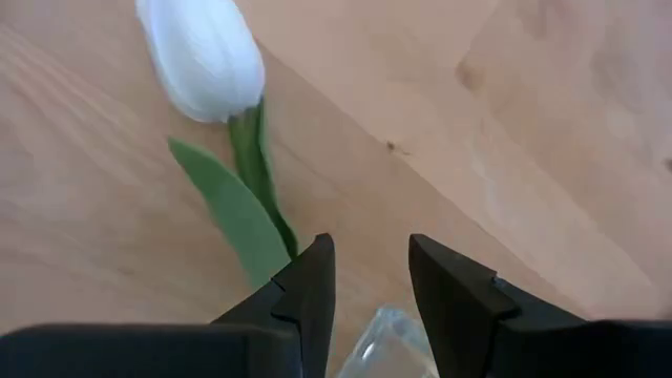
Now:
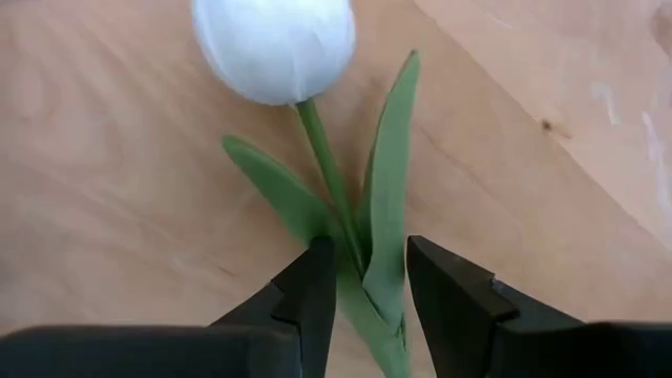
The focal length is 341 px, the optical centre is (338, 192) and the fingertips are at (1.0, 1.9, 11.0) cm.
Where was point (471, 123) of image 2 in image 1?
[332, 145]
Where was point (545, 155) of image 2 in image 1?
[393, 169]
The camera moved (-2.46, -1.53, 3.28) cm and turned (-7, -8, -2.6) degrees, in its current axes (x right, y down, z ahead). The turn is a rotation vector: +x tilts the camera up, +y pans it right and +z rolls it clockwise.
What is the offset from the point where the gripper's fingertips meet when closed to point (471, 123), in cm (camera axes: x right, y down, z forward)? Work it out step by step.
In image 1: (332, 145)
Lens distortion: small
Corrected for the turn = (332, 145) rotated by (7, 8, 2.6) degrees = (384, 102)
Disparity in x = 384 − 471 = -87 px
Pixels from centre = 384 − 338 = 46 px
Depth = (focal length × move right − pixels from centre × move ahead) / disparity = (341 × (-2.46) − 46 × 3.28) / (-87) = (-838.86 − 150.88) / (-87) = -989.74 / (-87) = 11.4 cm
Right of the camera = (x − centre x) × depth / focal length = (471 − 338) × 11.4 / 341 = 4.4 cm
Down from the camera = (y − centre y) × depth / focal length = (123 − 192) × 11.4 / 341 = -2.3 cm
From the fingertips = (right, down, depth) − fingertips = (4.4, -2.3, 11.4) − (1.0, 1.9, 11.0) = (3.4, -4.2, 0.4) cm
Would the fingertips close on that exact spot? no
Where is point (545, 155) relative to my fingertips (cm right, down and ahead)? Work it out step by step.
In image 1: (393, 169)
Lens distortion: small
Corrected for the turn = (393, 169) rotated by (7, 8, 2.6) degrees = (447, 129)
Disparity in x = 447 − 545 = -98 px
Pixels from centre = 447 − 338 = 109 px
Depth = (focal length × move right − pixels from centre × move ahead) / disparity = (341 × (-2.46) − 109 × 3.28) / (-98) = (-838.86 − 357.52) / (-98) = -1196.38 / (-98) = 12.2 cm
Right of the camera = (x − centre x) × depth / focal length = (545 − 338) × 12.2 / 341 = 7.4 cm
Down from the camera = (y − centre y) × depth / focal length = (155 − 192) × 12.2 / 341 = -1.3 cm
From the fingertips = (right, down, depth) − fingertips = (7.4, -1.3, 12.2) − (1.0, 1.9, 11.0) = (6.4, -3.2, 1.2) cm
Would the fingertips close on that exact spot? no
